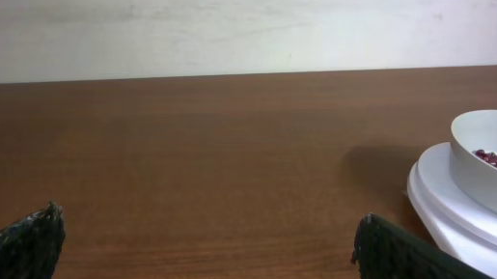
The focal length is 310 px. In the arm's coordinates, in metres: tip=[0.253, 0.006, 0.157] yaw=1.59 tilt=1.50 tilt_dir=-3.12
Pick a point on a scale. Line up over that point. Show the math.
Scale: at (477, 236)
Spot straight below the gripper: below the image
Offset right in the image ≈ 0.203 m
Offset up in the image ≈ 0.101 m
Image right, in the arm's axes = (cos(yaw), sin(yaw)) = (cos(1.59), sin(1.59)) = (-0.019, 1.000)
Image up, in the arm's axes = (-sin(yaw), cos(yaw)) = (-1.000, -0.019)
Move = offset right * image right + offset up * image up = 0.203 * (-0.019, 1.000) + 0.101 * (-1.000, -0.019) = (-0.105, 0.201) m
New position = tip + move = (0.253, 0.006) + (-0.105, 0.201) = (0.148, 0.207) m
Distance to move = sqrt((-0.105)^2 + 0.201^2) = 0.227 m
Already lined up (within 0.02 m)? 0.227 >= 0.02, so no
